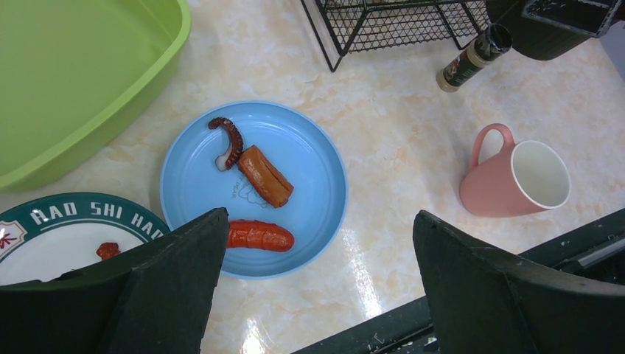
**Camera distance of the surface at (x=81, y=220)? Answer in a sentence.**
Its depth is about 301mm.

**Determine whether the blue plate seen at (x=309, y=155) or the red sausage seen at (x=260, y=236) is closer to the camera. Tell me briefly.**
The red sausage, it seems.

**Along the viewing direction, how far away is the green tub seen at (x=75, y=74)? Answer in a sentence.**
I'd say 349mm.

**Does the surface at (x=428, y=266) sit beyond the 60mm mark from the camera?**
Yes

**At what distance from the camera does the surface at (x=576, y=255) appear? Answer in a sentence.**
It's roughly 470mm from the lens.

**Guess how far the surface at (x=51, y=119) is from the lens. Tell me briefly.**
About 329mm from the camera.

